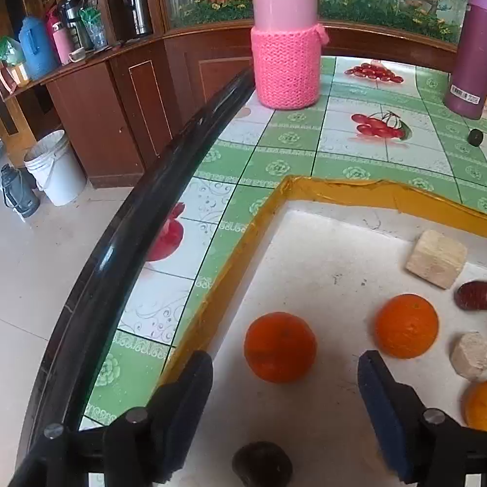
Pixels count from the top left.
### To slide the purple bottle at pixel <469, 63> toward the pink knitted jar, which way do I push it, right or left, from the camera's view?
Left

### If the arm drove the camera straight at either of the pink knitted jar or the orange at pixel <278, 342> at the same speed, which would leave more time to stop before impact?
The pink knitted jar

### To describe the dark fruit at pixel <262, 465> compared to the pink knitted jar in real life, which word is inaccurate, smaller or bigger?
Bigger

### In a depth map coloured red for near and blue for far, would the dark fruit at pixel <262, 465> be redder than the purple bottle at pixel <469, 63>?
Yes

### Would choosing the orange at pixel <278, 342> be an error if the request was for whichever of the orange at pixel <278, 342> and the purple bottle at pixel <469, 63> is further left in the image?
No

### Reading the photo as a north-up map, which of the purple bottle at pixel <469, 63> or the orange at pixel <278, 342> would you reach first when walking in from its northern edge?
The purple bottle

